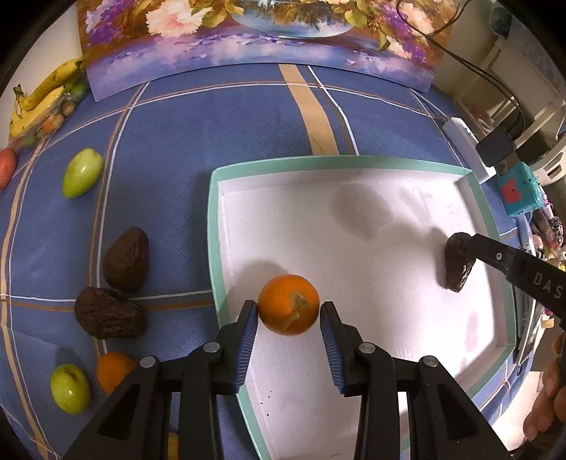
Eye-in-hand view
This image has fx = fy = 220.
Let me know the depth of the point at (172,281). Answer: about 134 millimeters
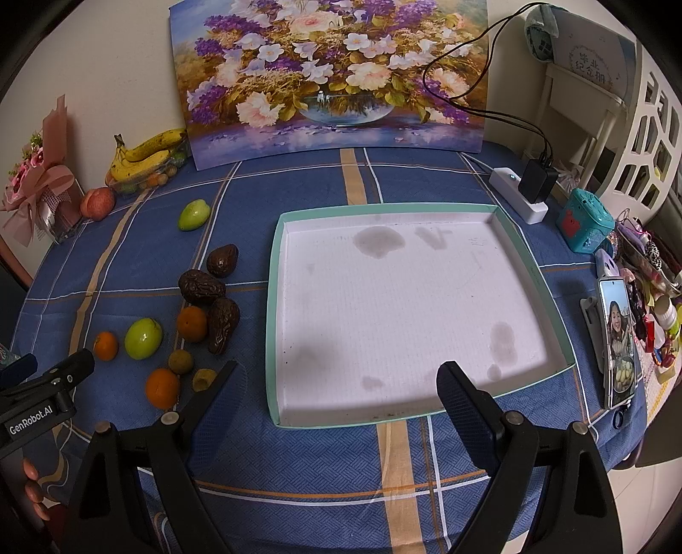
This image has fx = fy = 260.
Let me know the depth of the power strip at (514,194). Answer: about 331 millimeters
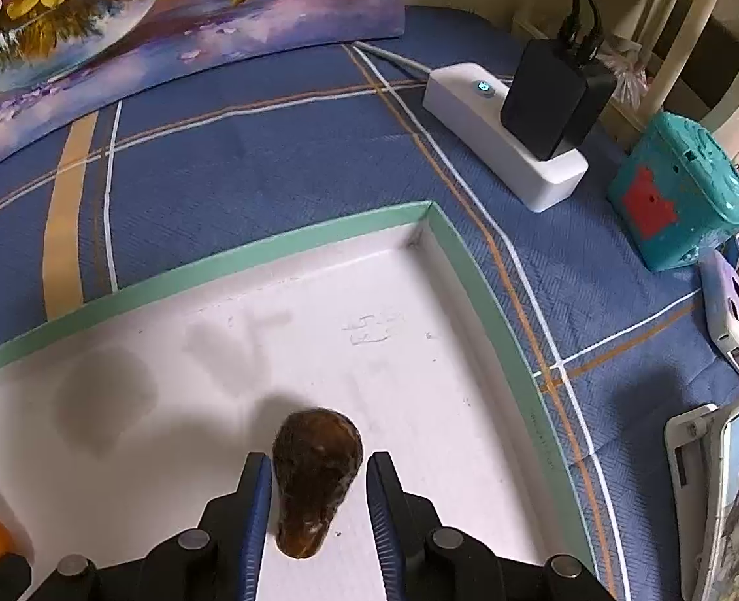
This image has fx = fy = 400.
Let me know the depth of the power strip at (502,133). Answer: about 219 millimeters
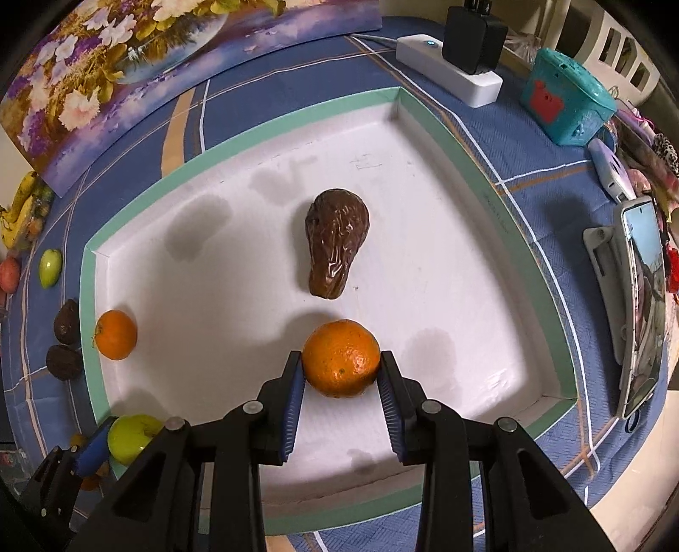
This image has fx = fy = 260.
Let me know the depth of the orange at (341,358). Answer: about 104 millimeters
